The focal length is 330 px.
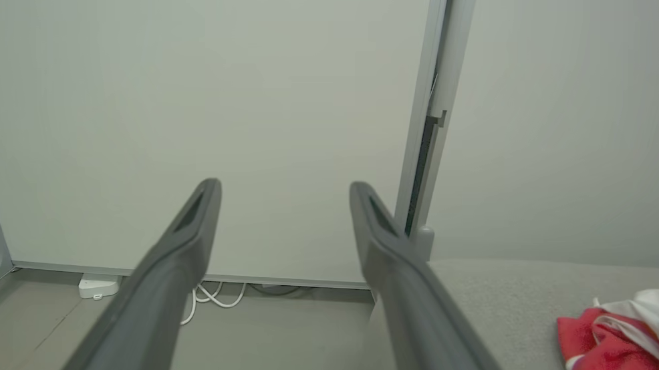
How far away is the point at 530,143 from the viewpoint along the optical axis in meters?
0.693

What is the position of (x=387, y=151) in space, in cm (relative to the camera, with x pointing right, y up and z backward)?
(11.7, 6.9, -68.3)

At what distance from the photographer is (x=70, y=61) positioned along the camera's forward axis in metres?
0.560

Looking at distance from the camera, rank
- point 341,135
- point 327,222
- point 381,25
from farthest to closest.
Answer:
point 327,222 → point 341,135 → point 381,25

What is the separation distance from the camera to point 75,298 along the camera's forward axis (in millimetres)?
742

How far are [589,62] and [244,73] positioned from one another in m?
0.641

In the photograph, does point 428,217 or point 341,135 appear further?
point 428,217

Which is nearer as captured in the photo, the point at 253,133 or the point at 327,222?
the point at 253,133

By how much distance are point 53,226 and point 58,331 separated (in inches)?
9.51

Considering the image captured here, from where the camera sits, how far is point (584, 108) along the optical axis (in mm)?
670

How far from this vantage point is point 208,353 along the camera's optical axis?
0.668 meters

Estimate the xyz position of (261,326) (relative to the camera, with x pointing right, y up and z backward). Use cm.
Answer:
(-15.9, -33.0, -75.4)

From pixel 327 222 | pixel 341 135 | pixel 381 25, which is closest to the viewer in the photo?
pixel 381 25

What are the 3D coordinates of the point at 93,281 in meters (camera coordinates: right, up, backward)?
(-0.601, -0.249, -0.764)

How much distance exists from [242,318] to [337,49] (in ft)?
2.085

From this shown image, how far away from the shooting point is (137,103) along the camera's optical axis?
23.71 inches

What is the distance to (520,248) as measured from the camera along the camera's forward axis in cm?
79.7

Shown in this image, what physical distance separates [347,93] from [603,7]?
46.9cm

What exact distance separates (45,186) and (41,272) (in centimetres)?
32.4

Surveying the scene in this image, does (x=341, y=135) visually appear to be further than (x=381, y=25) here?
Yes

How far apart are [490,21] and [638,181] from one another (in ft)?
1.599

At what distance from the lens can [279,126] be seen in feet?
2.114

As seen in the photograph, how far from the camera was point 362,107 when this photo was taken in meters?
0.642
